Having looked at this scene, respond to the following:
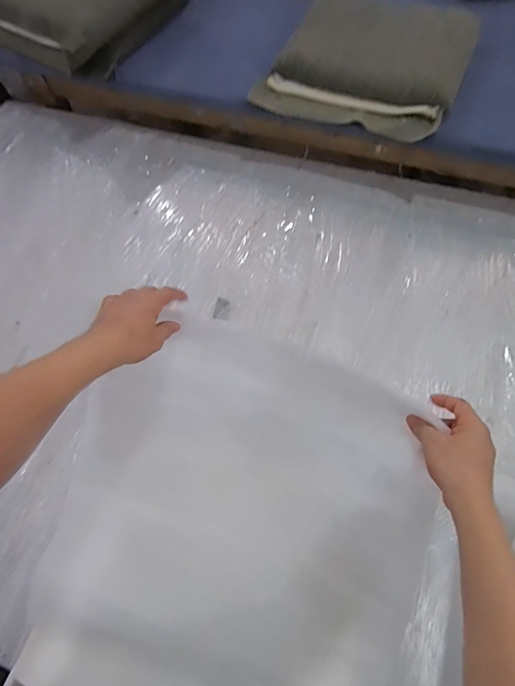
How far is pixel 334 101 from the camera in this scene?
957mm

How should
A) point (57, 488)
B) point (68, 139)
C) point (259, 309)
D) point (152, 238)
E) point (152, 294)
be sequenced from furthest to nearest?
point (68, 139) → point (152, 238) → point (259, 309) → point (57, 488) → point (152, 294)

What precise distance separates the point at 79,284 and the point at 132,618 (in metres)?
0.68

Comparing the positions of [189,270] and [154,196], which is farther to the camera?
[154,196]

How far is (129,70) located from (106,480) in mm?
1018

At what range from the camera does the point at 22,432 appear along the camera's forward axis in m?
0.37

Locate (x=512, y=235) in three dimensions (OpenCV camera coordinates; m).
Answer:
(0.589, -0.249, 0.918)

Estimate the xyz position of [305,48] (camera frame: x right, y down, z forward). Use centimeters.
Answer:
(11.3, -69.3, 94.7)

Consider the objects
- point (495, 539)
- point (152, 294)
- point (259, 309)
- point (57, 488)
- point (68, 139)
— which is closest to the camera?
point (495, 539)

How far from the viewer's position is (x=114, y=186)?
3.516 feet

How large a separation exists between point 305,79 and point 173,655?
1.15 meters

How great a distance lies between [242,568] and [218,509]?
89 millimetres

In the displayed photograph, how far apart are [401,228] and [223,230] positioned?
1.400 ft

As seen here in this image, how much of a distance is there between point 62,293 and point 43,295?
0.04 meters

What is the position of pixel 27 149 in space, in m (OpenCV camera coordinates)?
(-0.641, -0.541, 1.157)

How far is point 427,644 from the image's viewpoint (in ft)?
1.99

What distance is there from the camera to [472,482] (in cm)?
42.6

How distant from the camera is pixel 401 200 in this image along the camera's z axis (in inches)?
38.90

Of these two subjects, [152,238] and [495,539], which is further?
[152,238]

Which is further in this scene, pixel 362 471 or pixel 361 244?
pixel 361 244

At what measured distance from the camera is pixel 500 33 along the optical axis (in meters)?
1.04

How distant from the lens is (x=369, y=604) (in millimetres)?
543

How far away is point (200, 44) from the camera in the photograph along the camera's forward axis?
1.25m
